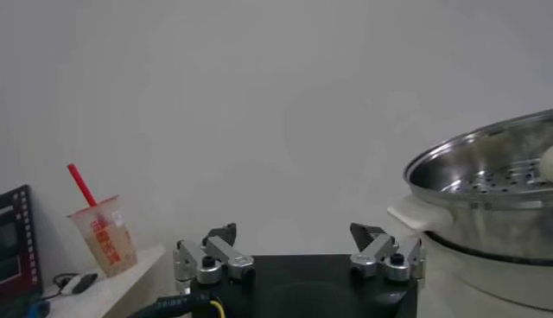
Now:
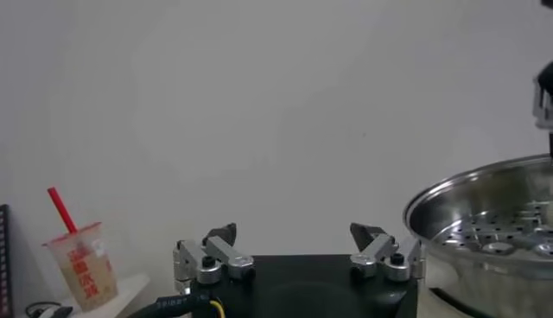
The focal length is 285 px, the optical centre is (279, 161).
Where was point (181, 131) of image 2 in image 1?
[190, 108]
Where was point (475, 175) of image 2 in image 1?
[473, 137]
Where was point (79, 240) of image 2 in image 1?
[99, 212]
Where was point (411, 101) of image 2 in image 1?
[411, 71]
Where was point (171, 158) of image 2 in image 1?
[181, 134]
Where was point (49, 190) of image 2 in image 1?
[69, 166]
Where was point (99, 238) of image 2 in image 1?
[118, 210]
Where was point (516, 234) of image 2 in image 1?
[510, 187]
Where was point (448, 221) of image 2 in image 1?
[448, 181]
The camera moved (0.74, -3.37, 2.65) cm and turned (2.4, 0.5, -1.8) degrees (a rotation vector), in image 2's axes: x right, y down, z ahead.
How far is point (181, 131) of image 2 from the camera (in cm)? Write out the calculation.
Same point in image 1: (190, 108)
Lens distortion: small
Corrected for the turn = (190, 108) rotated by (-2.4, -0.5, 1.8) degrees = (189, 117)
Parallax in y = 117 - 131 = -14 px
Pixels from centre = 117 - 161 = -44 px
Depth = (focal length × move down - pixels from centre × move ahead) / parallax = (285 × (-3.37) - (-44) × 2.65) / (-14) = (-960.45 - (-116.6)) / (-14) = -843.85 / (-14) = 60.3 cm
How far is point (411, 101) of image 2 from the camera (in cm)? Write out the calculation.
Same point in image 1: (411, 71)
Lens distortion: small
Corrected for the turn = (411, 71) rotated by (-2.4, -0.5, 1.8) degrees = (409, 88)
Parallax in y = 88 - 101 = -13 px
Pixels from centre = 88 - 161 = -73 px
Depth = (focal length × move down - pixels from centre × move ahead) / parallax = (285 × (-3.37) - (-73) × 2.65) / (-13) = (-960.45 - (-193.45)) / (-13) = -767 / (-13) = 59.0 cm
